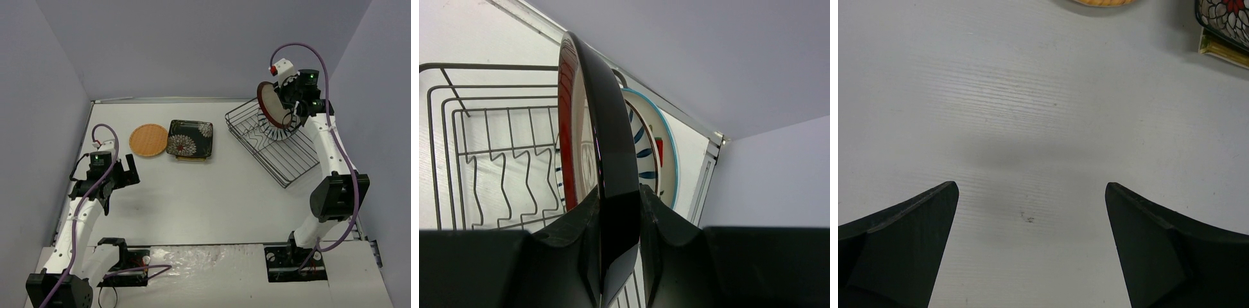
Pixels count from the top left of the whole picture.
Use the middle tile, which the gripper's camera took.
Operator: what is the distance from camera to point column 676, row 123 minus the distance to the teal-rimmed plate near column 659, row 147
[A] 417 mm [B] 668 mm [C] 162 mm [D] 260 mm
Robot: [D] 260 mm
Operator: Need depth of point column 810, row 246 from the camera.
[A] 32 mm [B] 12 mm [C] 20 mm [D] 8 mm
Robot: [A] 32 mm
Operator: Is the gap between the camera and point column 541, row 54 smaller than 700 mm?
[A] No [B] Yes
Robot: [B] Yes
Operator: Determine whether point column 551, row 113 or point column 600, row 89 is closer to the camera.
[A] point column 551, row 113 [B] point column 600, row 89
Robot: [B] point column 600, row 89
